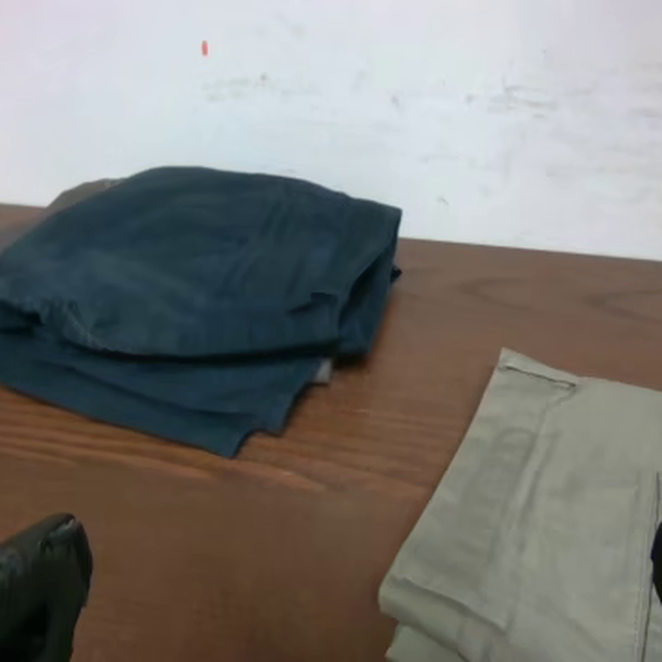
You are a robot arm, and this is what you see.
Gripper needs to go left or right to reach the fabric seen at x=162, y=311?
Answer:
left
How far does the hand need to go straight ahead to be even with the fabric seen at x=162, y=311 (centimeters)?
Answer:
~27.9 cm
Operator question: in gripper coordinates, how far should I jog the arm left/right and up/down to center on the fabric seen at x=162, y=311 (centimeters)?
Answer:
13.5 cm left, 8.5 cm down
